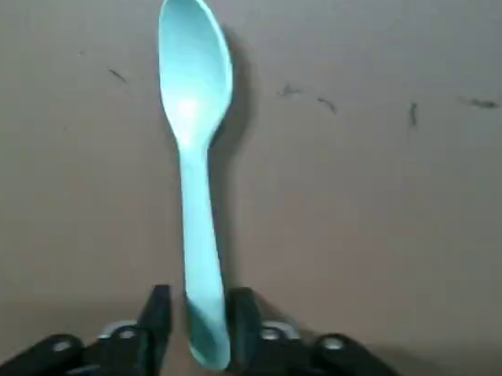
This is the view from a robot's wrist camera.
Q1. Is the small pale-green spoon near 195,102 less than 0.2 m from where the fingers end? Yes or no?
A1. Yes

